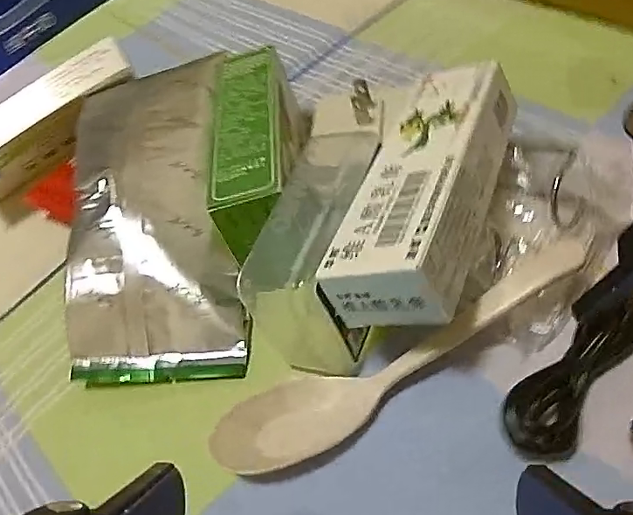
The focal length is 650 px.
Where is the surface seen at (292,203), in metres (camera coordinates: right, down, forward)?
(-0.009, -0.020, 0.239)

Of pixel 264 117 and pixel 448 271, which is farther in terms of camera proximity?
pixel 264 117

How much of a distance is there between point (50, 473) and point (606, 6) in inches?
15.30

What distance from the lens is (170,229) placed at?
0.900 feet

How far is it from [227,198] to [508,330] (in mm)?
120

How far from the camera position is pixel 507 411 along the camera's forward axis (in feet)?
0.684

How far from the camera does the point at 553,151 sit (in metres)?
0.295

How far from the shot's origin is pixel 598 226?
26.3 centimetres

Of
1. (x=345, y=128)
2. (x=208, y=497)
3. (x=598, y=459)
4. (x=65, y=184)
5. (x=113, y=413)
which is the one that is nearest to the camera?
(x=598, y=459)

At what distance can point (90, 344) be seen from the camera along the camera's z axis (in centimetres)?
27.1

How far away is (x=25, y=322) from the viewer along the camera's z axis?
0.316 meters

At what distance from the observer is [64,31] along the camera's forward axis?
1.726 ft

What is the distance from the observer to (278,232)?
23.1 centimetres

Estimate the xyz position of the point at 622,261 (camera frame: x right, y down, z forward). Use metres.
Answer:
(0.097, 0.000, 0.191)

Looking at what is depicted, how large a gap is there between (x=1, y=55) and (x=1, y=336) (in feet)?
0.998

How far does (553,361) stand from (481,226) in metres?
0.058

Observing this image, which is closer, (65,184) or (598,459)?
(598,459)

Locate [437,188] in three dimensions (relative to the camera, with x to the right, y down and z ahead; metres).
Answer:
(0.040, -0.023, 0.214)

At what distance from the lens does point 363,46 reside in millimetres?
392

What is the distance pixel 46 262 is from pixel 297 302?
0.188m

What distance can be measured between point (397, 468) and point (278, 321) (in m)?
0.068

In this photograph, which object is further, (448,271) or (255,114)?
(255,114)

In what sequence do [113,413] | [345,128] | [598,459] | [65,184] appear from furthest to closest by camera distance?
1. [65,184]
2. [345,128]
3. [113,413]
4. [598,459]
